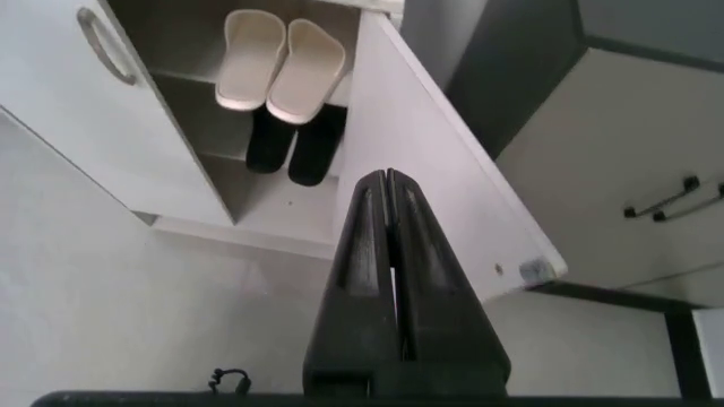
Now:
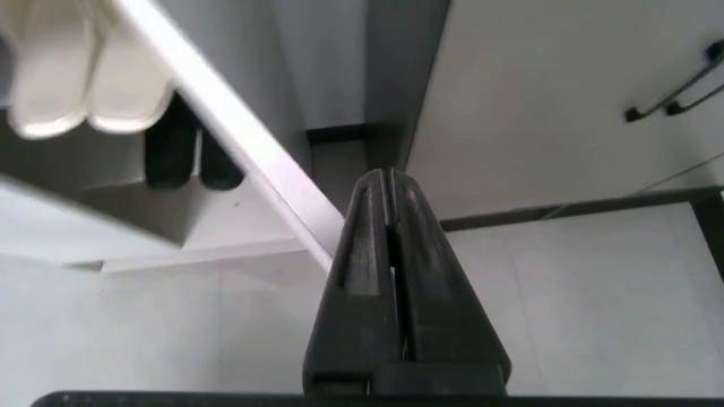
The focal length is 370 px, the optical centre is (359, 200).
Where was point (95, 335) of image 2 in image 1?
[133, 278]
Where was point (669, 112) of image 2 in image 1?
[655, 218]
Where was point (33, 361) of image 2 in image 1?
[74, 285]
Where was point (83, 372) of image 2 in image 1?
[113, 307]
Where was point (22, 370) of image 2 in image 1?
[62, 290]
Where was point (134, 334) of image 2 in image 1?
[166, 287]
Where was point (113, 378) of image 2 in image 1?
[138, 320]
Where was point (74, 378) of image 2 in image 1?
[104, 310]
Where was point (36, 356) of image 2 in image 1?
[78, 282]
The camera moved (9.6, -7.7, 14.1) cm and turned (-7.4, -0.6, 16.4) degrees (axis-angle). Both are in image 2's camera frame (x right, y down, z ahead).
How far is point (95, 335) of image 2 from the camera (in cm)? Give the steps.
In image 1: (133, 278)
Lens distortion: small
Corrected for the turn = (133, 278) rotated by (7.4, 0.6, -16.4) degrees = (168, 287)
Disparity in x = 168 − 95 = 73 px
Pixels from centre = 168 − 359 = -191 px
Depth = (focal length × move right − pixels from centre × move ahead) ÷ disparity = (370 × 9.6 − (-191) × 14.1) ÷ 73 = (3552 − (-2693.1)) ÷ 73 = 6245.1 ÷ 73 = 85.5 cm
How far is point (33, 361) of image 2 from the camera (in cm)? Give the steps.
In image 1: (74, 285)
Lens distortion: small
Corrected for the turn = (74, 285) rotated by (7.4, 0.6, -16.4) degrees = (117, 309)
Disparity in x = 117 − 33 = 84 px
Pixels from centre = 117 − 359 = -242 px
Depth = (focal length × move right − pixels from centre × move ahead) ÷ disparity = (370 × 9.6 − (-242) × 14.1) ÷ 84 = (3552 − (-3412.2)) ÷ 84 = 6964.2 ÷ 84 = 82.9 cm
